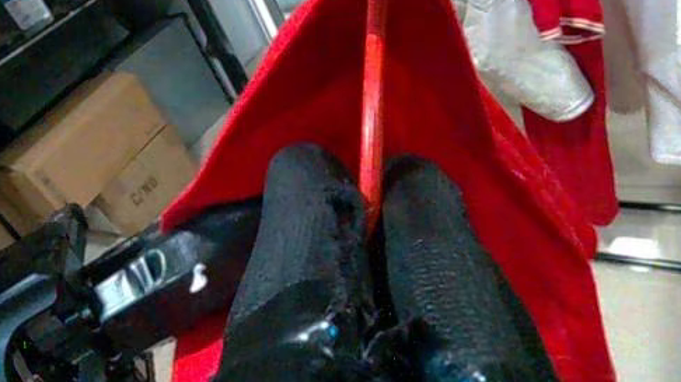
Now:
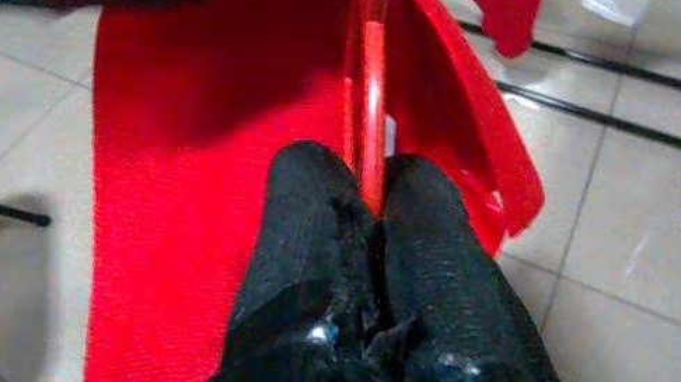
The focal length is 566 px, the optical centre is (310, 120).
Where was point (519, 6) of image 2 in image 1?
[591, 178]
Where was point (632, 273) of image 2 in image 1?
out of view
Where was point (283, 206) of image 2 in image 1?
on the gripper
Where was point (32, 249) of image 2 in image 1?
out of view
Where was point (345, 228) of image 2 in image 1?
on the gripper
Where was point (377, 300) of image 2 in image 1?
on the gripper
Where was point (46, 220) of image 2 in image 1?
out of view
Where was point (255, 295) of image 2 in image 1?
on the gripper
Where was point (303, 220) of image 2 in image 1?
on the gripper
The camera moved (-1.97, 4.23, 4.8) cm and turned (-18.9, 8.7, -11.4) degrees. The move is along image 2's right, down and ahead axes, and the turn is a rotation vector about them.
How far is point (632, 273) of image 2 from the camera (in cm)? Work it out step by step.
Same point in image 1: out of view, so can't triangulate
Depth ≈ 81.8 cm
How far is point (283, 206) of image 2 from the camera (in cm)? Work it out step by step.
Same point in image 1: it moves with the camera, so can't triangulate
Depth ≈ 7.2 cm
